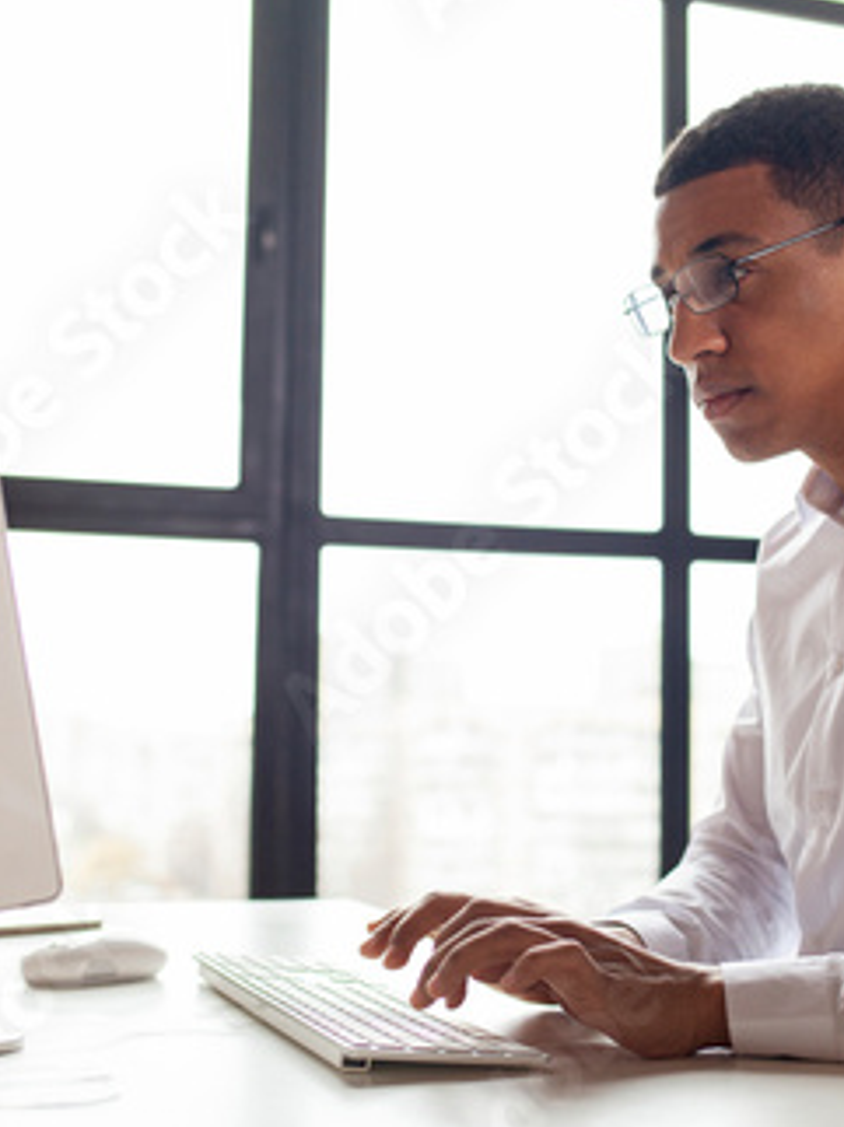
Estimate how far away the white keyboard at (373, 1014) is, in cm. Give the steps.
Endpoints: (196, 959), (550, 1060)
Actual size ≈ 23.5 cm
Apparent size = √((550 − 196)² + (1060 − 959)²) = 368 px
Focal length ≈ 1560 px
Depth = focal length × actual size ÷ apparent size = 1560 × 23.5 ÷ 368 = 99.6 cm
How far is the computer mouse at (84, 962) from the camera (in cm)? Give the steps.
Endpoints: (21, 970), (167, 954)
Actual size ≈ 11.6 cm
Apparent size = √((167 − 21)² + (970 − 954)²) = 147 px
Depth = focal length × actual size ÷ apparent size = 1560 × 11.6 ÷ 147 = 123.1 cm
